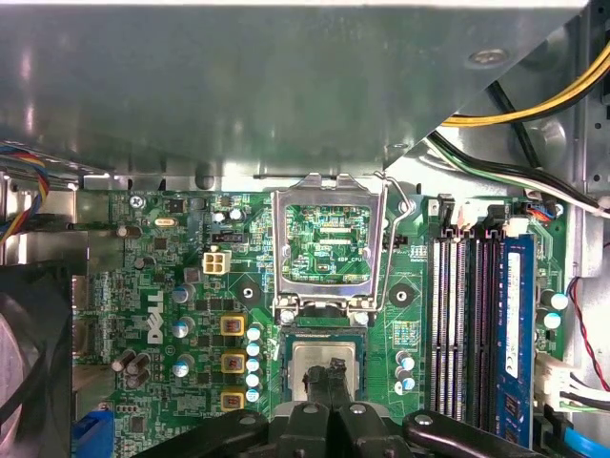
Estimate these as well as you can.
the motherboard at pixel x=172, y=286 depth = 187 mm
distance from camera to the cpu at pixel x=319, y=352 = 180 mm
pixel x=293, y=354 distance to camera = 180 mm
